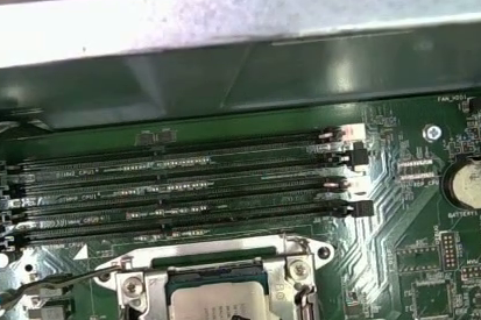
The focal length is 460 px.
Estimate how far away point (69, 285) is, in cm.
19.8
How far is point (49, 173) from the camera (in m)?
0.197
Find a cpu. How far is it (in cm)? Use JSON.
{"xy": [211, 304], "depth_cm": 19.1}
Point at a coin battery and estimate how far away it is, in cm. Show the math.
Position in the image: (472, 183)
Opposite edges: (463, 207), (480, 157)
Size in the image = sqrt((480 - 463)**2 + (207 - 157)**2) = 53 px
Real size ~ 2.2 cm
Depth = focal length * real size / size in the image = 460 * 2.2 / 53 = 19.1 cm
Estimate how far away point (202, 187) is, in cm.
19.7
